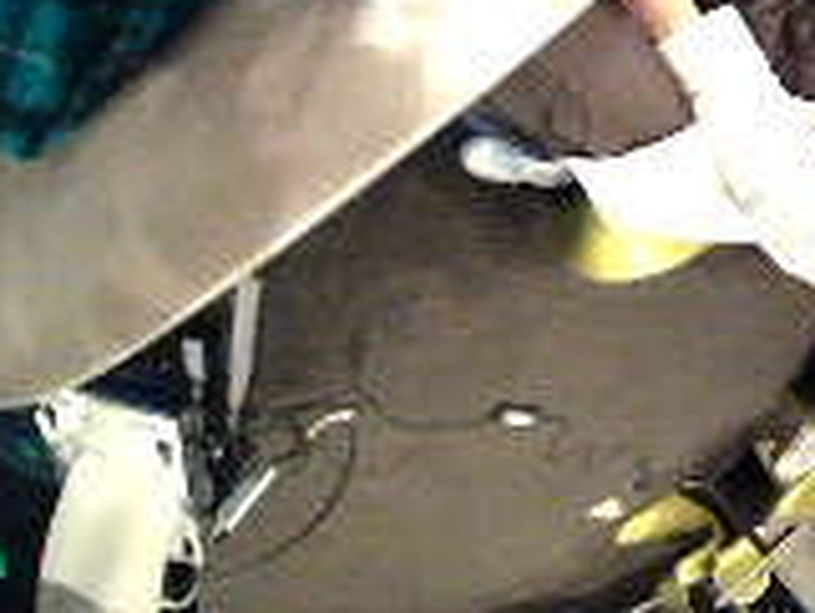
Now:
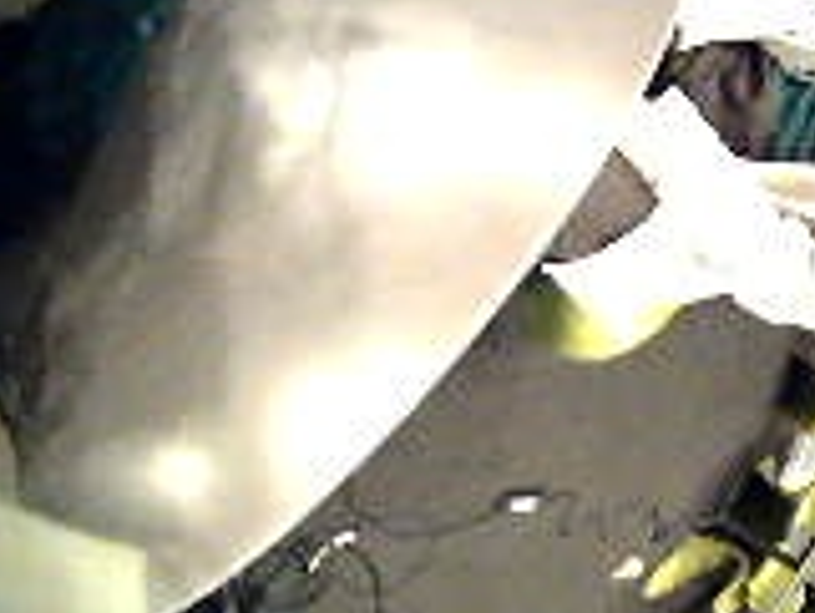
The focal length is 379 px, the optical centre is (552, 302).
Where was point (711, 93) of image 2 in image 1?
[772, 29]
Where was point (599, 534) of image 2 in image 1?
[586, 468]
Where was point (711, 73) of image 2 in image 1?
[776, 10]
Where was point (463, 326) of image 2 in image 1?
[426, 113]
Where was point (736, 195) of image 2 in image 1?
[777, 128]
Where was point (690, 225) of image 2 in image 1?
[725, 149]
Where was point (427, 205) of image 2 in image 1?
[413, 0]
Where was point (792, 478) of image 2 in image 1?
[786, 466]
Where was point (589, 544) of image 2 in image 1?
[574, 475]
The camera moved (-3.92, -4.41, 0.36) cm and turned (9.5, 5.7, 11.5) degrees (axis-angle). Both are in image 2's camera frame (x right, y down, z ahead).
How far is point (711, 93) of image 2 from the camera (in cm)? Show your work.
Same point in image 1: (772, 29)
Lens distortion: too large to triangulate
Depth by eye ~ 43.3 cm
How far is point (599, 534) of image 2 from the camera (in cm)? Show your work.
Same point in image 1: (586, 468)
Lens distortion: too large to triangulate
Depth by eye ~ 150.9 cm
